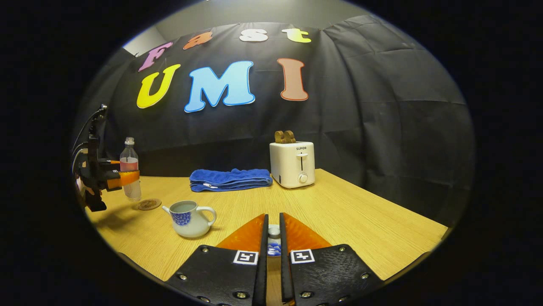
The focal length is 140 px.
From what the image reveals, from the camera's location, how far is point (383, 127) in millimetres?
462

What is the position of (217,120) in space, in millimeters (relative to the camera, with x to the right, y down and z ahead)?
(-260, -195, 586)

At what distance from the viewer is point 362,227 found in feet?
0.593

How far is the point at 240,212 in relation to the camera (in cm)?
29.5

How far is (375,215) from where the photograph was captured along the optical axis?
0.676ft

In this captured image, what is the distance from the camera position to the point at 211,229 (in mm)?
215

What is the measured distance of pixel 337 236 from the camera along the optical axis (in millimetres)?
176

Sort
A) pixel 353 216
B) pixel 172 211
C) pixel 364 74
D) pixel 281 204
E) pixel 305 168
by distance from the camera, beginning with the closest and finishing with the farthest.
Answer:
pixel 172 211
pixel 353 216
pixel 281 204
pixel 305 168
pixel 364 74

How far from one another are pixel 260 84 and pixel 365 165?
70.4 cm

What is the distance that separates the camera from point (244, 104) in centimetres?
59.9

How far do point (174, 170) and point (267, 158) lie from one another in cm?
50.8

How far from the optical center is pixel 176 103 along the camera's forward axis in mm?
526

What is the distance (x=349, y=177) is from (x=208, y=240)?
694 millimetres

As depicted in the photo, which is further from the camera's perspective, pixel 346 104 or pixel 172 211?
pixel 346 104

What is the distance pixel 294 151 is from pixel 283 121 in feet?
0.947

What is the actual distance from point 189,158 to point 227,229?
51.7 centimetres

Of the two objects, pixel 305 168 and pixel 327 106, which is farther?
pixel 327 106

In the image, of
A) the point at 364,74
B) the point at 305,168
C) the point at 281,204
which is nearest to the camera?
the point at 281,204

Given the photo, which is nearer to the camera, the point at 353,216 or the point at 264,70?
the point at 353,216

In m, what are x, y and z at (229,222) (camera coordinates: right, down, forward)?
(-0.092, 0.159, 0.248)

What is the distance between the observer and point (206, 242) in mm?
173

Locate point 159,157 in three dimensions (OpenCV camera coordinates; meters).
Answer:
(-0.618, 0.002, 0.552)

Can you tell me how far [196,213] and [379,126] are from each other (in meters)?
0.749
